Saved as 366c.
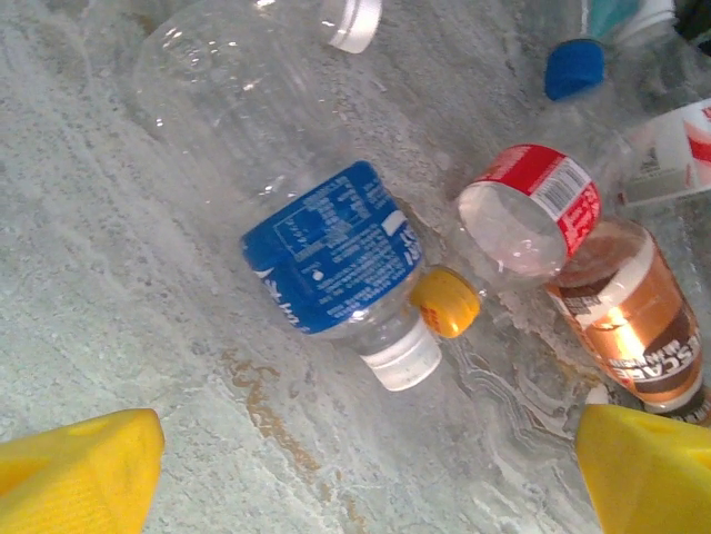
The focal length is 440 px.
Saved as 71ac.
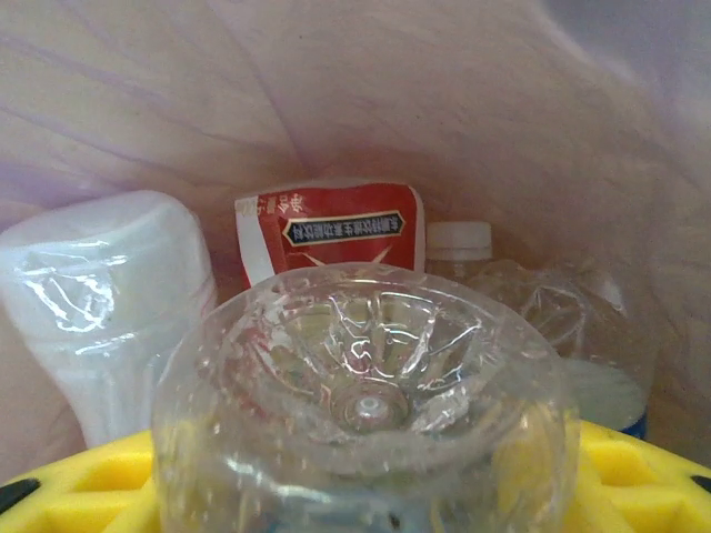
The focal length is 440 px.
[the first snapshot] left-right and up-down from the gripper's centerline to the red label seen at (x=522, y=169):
7.2cm to the right / 2.6cm up
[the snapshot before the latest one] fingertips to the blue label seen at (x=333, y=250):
7.3cm
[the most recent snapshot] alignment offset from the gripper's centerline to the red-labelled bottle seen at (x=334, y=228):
0.8cm to the left / 2.4cm up
